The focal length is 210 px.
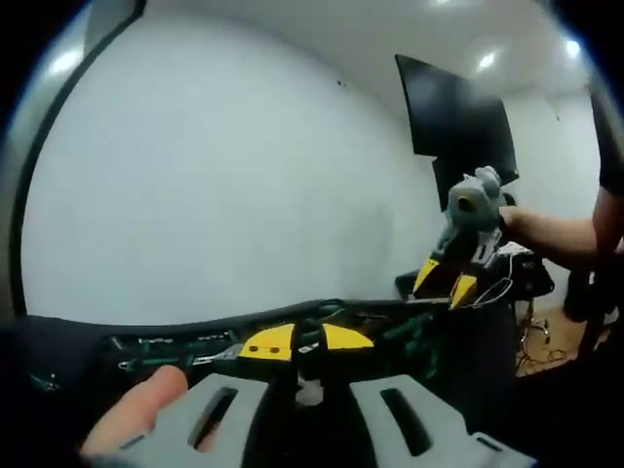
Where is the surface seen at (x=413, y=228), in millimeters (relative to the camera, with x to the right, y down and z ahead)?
(826, -41, 1601)

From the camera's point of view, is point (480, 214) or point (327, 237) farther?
point (327, 237)

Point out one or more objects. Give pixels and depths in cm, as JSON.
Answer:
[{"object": "dark monitor", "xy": [453, 122], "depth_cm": 48.0}]

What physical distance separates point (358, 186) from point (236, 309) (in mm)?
928

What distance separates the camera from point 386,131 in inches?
65.35

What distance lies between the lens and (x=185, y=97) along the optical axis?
570 millimetres

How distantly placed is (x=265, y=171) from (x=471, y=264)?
0.764m

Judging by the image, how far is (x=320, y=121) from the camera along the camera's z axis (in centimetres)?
107.5

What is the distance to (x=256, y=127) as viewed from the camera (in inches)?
31.03

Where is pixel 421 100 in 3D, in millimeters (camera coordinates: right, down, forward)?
(318, -397, 465)

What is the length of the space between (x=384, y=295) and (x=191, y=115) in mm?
1359

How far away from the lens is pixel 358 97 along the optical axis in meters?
1.486

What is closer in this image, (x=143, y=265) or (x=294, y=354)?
(x=294, y=354)

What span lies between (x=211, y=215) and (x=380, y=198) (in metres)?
1.066

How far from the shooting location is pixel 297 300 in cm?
78.0

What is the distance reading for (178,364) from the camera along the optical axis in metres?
0.170

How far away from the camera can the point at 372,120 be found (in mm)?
1543

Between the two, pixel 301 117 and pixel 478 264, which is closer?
pixel 478 264
